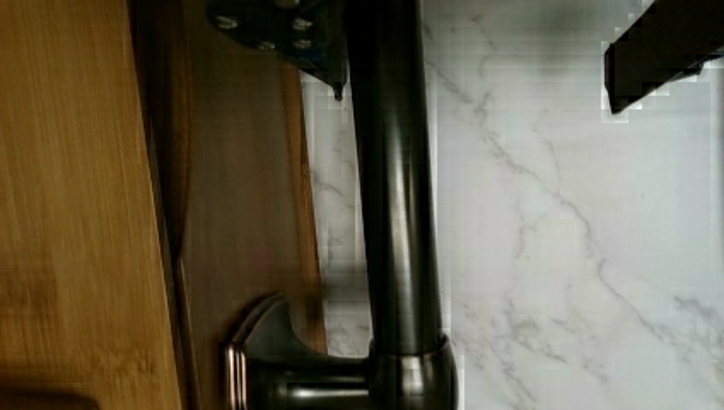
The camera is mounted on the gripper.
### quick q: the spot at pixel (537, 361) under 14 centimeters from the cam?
No

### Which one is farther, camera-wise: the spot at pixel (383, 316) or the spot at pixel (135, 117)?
spot at pixel (383, 316)

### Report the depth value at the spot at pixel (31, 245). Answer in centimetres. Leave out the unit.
12.1

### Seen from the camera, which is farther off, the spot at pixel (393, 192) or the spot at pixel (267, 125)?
spot at pixel (267, 125)

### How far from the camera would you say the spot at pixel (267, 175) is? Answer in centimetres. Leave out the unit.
18.8

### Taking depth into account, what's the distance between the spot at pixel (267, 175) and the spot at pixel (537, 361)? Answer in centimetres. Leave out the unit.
14.4

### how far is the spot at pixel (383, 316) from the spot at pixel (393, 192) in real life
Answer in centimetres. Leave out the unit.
3.7

